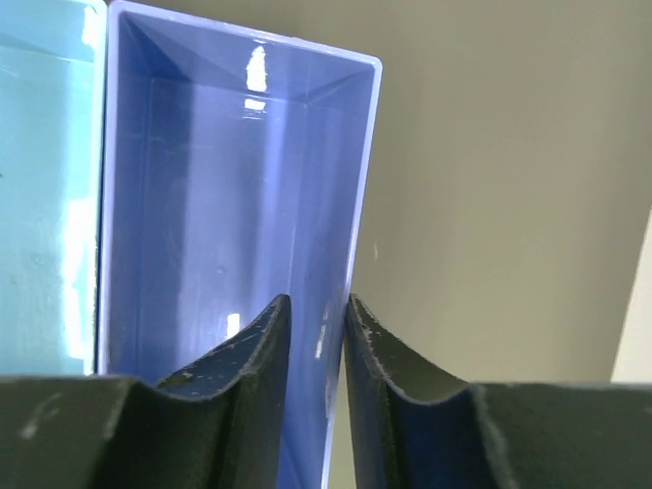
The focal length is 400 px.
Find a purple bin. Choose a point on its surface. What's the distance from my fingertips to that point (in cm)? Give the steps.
Where the fingertips would meet: at (315, 302), depth ≈ 14.9 cm
Purple bin: at (224, 204), depth ≈ 17.5 cm
Forward = object depth - fingertip depth = 17.5 - 14.9 = 2.6 cm
Right of the fingertips ≈ -4.1 cm
Down from the fingertips ≈ -3.9 cm
Total distance = √(forward² + right² + down²) = √(2.6² + (-4.1)² + (-3.9)²) = 6.2 cm
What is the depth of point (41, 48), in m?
0.14
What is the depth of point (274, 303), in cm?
13.0
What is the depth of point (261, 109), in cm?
17.0
